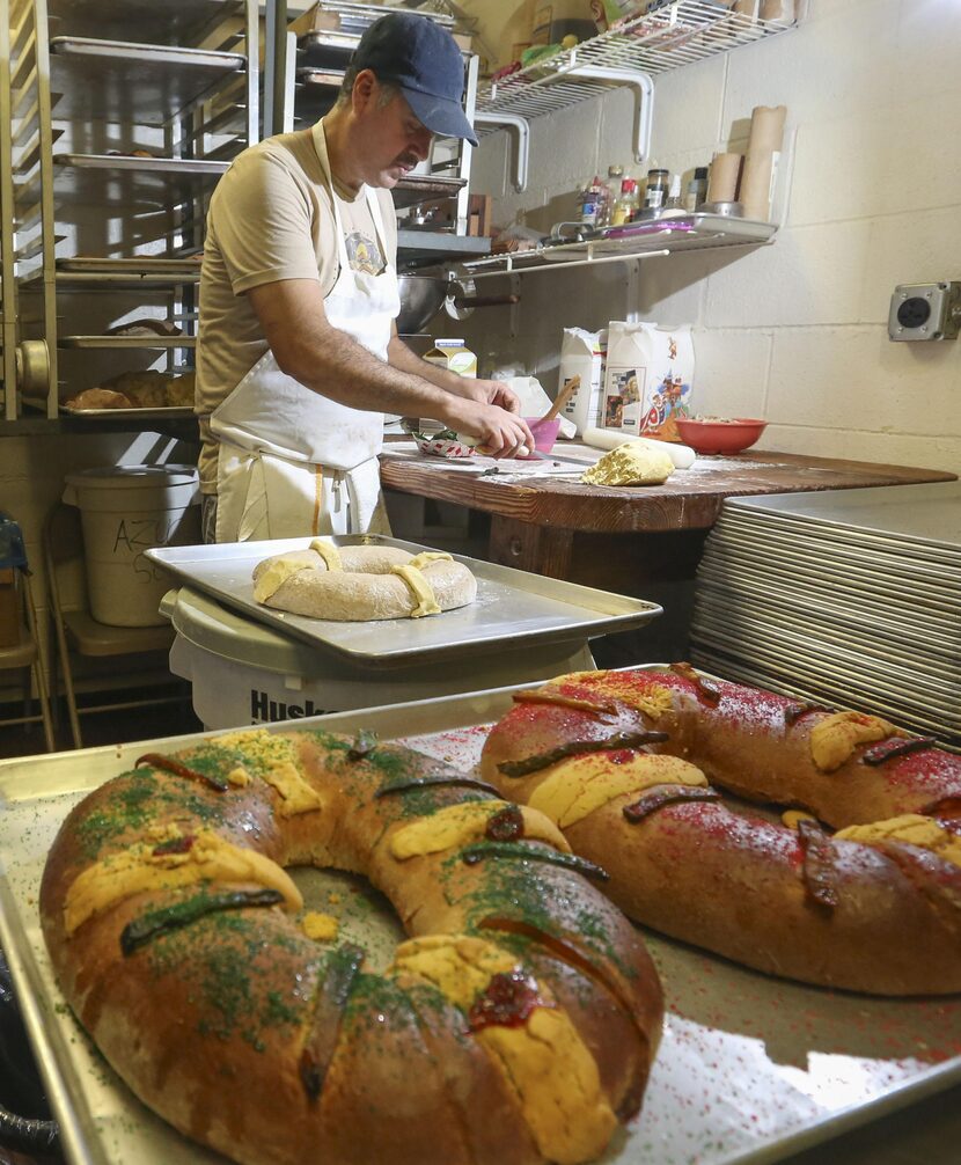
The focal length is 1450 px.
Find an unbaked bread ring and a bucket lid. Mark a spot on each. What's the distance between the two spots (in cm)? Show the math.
Unbaked bread ring: at (361, 583), depth ≈ 197.1 cm
Bucket lid: at (133, 476), depth ≈ 331.5 cm
Difference in the image plane ≈ 67.6 cm
Depth difference = 331.5 - 197.1 = 134.4 cm
Distance = √(difference in the image plane² + depth difference²) = √(67.6² + 134.4²) = 150.4 cm
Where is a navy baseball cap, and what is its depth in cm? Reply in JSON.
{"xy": [418, 70], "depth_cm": 243.9}
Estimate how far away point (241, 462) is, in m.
2.549
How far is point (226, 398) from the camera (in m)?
2.582
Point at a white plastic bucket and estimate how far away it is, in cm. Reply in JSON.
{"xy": [318, 676], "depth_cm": 189.4}
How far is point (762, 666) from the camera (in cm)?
208.3
